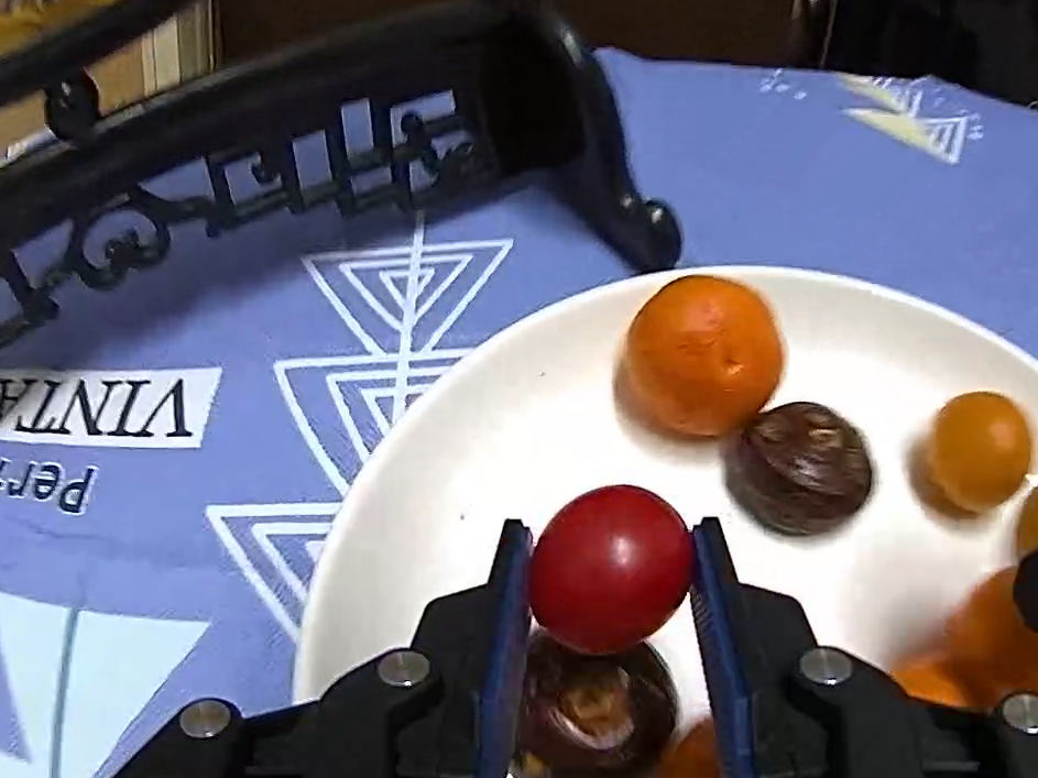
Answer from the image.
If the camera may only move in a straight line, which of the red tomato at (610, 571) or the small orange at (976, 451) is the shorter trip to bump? the red tomato
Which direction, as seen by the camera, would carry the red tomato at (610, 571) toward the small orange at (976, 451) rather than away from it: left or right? right
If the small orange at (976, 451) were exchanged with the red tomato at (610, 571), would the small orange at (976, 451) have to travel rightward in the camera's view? no
